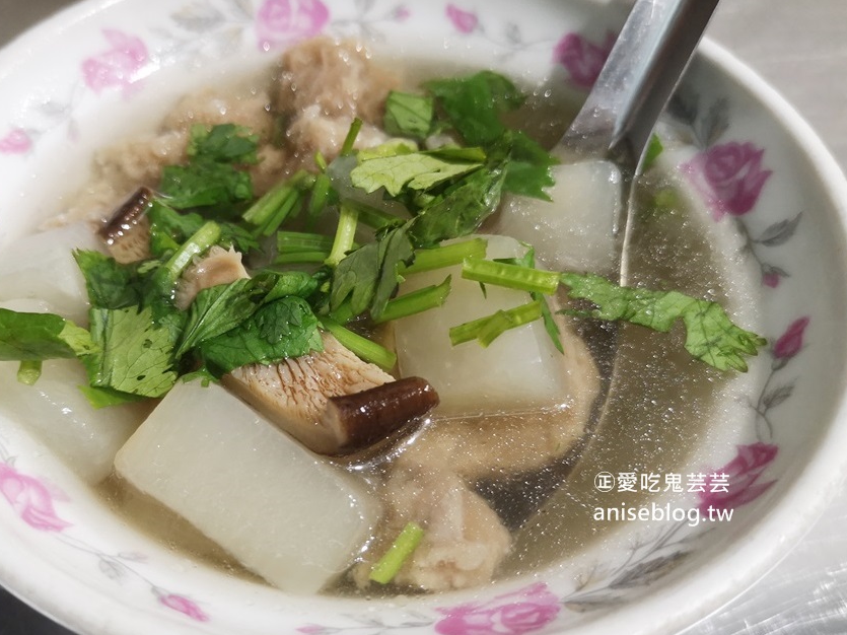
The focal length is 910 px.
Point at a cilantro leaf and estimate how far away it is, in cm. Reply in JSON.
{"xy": [664, 313], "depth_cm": 14.2}
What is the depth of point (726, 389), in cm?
13.1
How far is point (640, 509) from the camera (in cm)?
12.3
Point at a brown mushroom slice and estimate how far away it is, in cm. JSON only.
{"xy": [306, 391], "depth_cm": 12.7}
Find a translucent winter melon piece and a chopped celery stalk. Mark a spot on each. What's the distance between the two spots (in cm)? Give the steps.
Translucent winter melon piece: pixel (250, 487), depth ≈ 11.7 cm
Chopped celery stalk: pixel (510, 276), depth ≈ 12.5 cm
Offset in the image plane ≈ 4.5 cm
Depth offset = 12.5 − 11.7 = 0.8 cm
Total distance = √(offset in the image plane² + depth offset²) = √(4.5² + 0.8²) = 4.6 cm
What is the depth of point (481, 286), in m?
0.13
